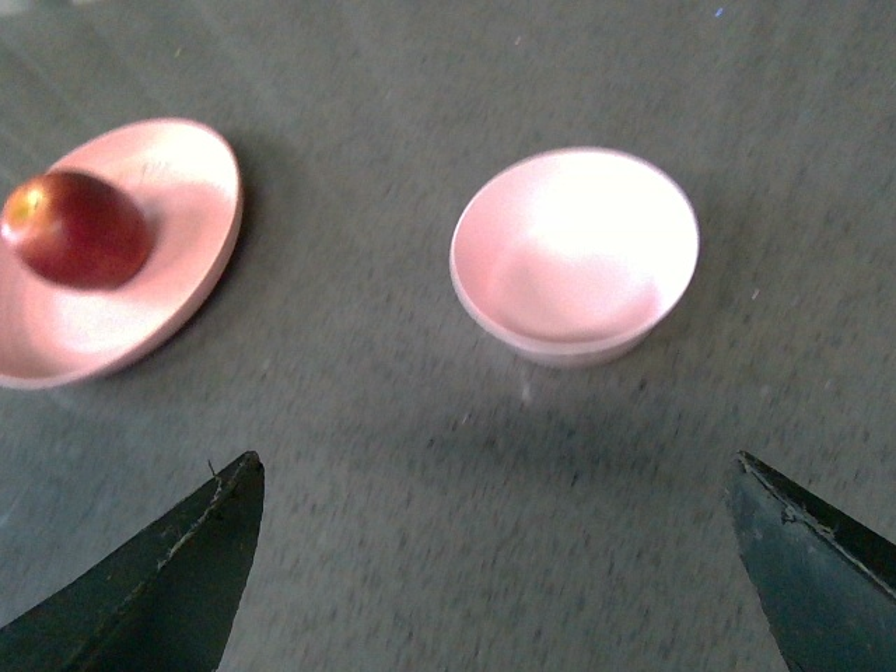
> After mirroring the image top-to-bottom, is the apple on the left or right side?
Left
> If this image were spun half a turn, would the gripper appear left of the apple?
Yes
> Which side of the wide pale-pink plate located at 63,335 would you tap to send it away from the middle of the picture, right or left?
Right
